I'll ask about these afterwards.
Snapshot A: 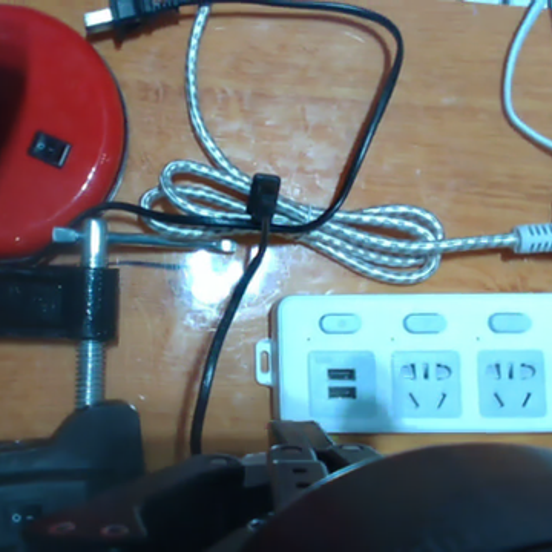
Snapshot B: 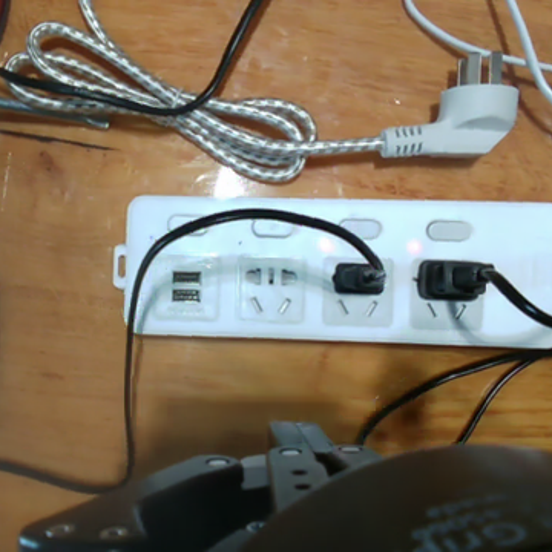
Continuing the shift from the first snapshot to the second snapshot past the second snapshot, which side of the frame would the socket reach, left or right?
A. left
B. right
A
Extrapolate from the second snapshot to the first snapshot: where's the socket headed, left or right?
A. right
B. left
A
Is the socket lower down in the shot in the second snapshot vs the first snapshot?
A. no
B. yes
A
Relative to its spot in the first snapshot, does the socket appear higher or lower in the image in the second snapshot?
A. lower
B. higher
B
